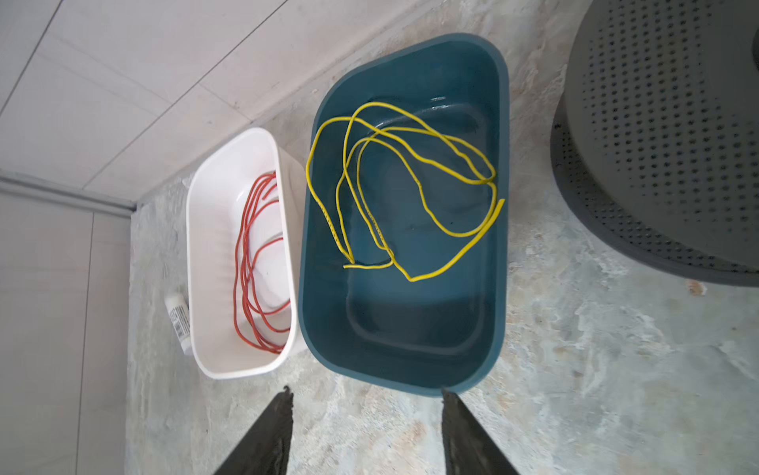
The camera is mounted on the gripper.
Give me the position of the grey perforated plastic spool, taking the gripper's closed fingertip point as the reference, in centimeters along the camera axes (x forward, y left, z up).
4.2, -15.0, 10.4
